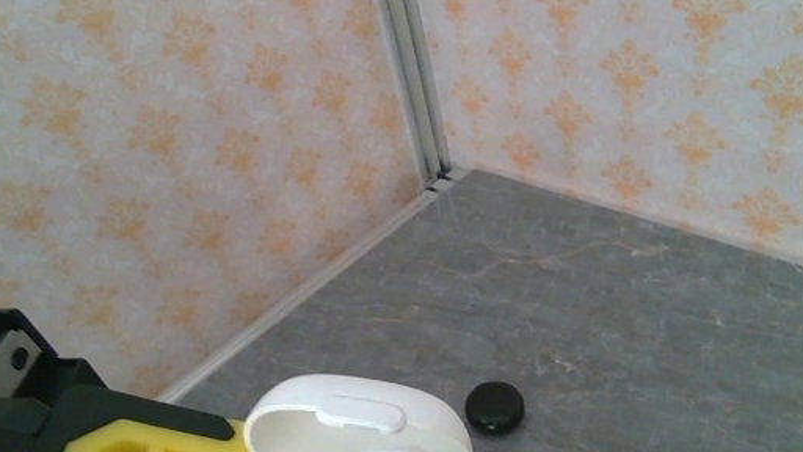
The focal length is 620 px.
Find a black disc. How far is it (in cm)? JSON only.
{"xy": [496, 405], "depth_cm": 50.6}
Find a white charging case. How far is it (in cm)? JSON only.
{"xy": [383, 437], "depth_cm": 11.6}
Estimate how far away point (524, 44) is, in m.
0.664
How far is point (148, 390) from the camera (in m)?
0.709
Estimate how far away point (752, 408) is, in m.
0.468
